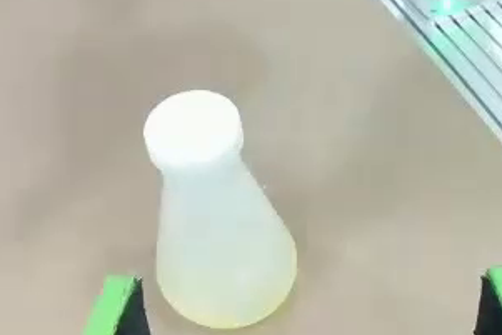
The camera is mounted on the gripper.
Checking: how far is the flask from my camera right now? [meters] 0.344 m.
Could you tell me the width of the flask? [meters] 0.069 m.
